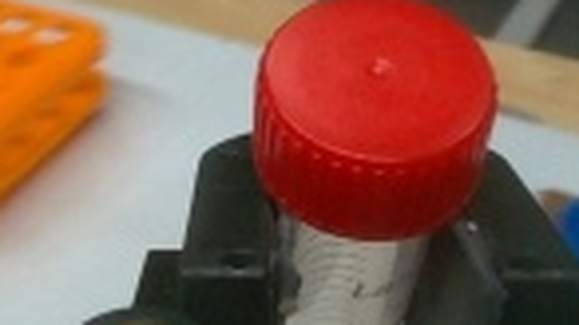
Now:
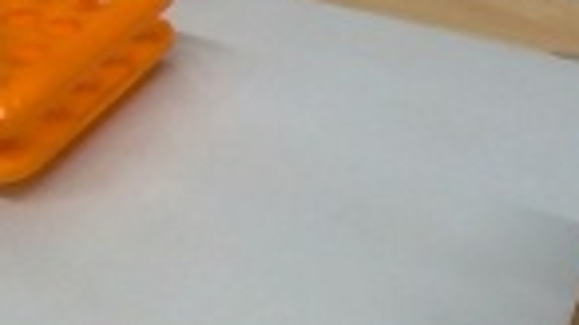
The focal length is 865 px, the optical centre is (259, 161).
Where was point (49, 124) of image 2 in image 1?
out of view
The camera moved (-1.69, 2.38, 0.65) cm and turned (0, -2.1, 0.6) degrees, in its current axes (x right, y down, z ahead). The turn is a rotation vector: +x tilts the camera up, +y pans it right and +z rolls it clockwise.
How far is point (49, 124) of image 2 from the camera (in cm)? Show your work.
Same point in image 1: out of view, so can't triangulate
Estimated depth ≈ 35.1 cm
